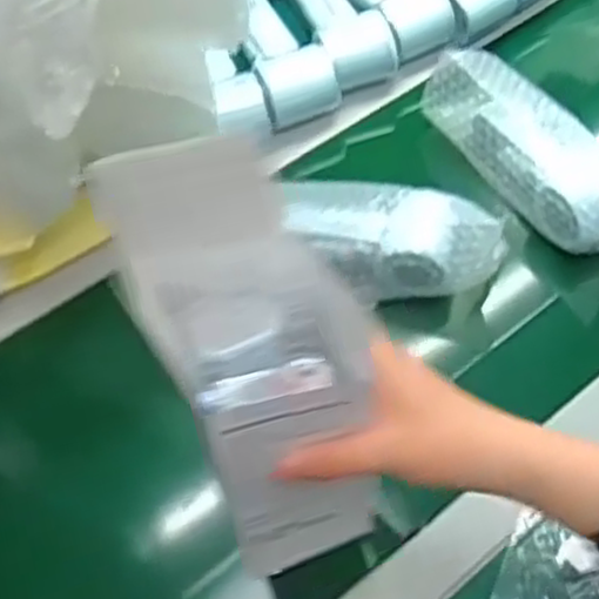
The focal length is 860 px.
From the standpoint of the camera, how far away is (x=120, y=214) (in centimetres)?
36.4

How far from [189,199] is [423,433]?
0.482 ft

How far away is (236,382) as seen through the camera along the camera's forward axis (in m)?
0.38

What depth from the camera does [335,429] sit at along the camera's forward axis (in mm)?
397

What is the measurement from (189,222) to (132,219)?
23mm

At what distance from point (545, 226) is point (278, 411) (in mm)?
349

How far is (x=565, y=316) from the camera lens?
719mm

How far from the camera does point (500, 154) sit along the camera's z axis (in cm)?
66.5

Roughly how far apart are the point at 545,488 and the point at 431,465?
53 millimetres

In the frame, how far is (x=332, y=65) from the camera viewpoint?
2.351ft

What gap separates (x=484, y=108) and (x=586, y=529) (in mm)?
384

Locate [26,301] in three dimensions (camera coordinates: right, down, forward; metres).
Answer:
(-0.199, 0.000, 0.689)

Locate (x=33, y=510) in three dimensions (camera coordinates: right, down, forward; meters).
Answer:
(-0.249, 0.202, 0.895)

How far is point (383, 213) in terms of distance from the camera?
63.7cm

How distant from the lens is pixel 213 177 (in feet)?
1.22

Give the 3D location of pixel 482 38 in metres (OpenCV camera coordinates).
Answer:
(0.169, -0.242, 0.773)

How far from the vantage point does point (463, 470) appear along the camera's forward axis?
0.39 m

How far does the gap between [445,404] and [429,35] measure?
44.7cm
